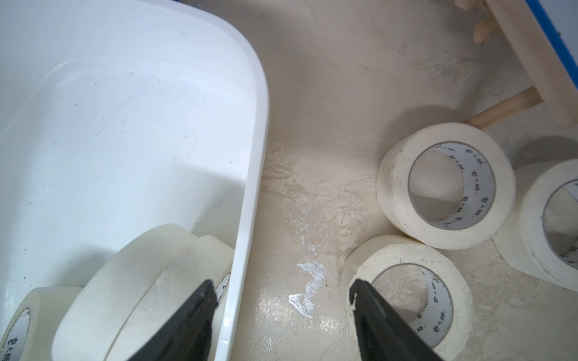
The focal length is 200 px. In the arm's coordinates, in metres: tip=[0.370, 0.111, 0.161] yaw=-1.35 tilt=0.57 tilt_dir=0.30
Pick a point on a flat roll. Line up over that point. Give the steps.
Flat roll: at (407, 294)
Where the gripper would land: (292, 239)
Offset right in the picture ≈ 0.130 m
Offset up in the picture ≈ -0.056 m
Picture right, in the arm's axes = (cos(yaw), sin(yaw)) = (cos(-1.35), sin(-1.35)) = (0.219, -0.976)
Picture up, in the arm's axes = (-sin(yaw), cos(yaw)) = (0.976, 0.219)
Move = offset right * picture right + offset up * picture up = 0.130 * (0.219, -0.976) + (-0.056) * (0.976, 0.219) = (-0.026, -0.139) m
Target = tip + move = (0.370, 0.111) + (-0.026, -0.139) = (0.344, -0.028) m
Length of the move = sqrt((-0.026)^2 + (-0.139)^2) = 0.141 m
Lined up before moving (within 0.02 m)? 0.141 >= 0.02, so no
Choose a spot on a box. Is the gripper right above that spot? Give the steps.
Box: at (138, 144)
Where the gripper would land: (292, 239)
Offset right in the picture ≈ -0.195 m
Offset up in the picture ≈ 0.106 m
Picture right, in the arm's axes = (cos(yaw), sin(yaw)) = (cos(-1.35), sin(-1.35)) = (0.219, -0.976)
Picture up, in the arm's axes = (-sin(yaw), cos(yaw)) = (0.976, 0.219)
Move = offset right * picture right + offset up * picture up = -0.195 * (0.219, -0.976) + 0.106 * (0.976, 0.219) = (0.061, 0.214) m
Target = tip + move = (0.370, 0.111) + (0.061, 0.214) = (0.431, 0.325) m
Length of the move = sqrt(0.061^2 + 0.214^2) = 0.223 m
Lined up (within 0.02 m)? 0.223 >= 0.02, so no
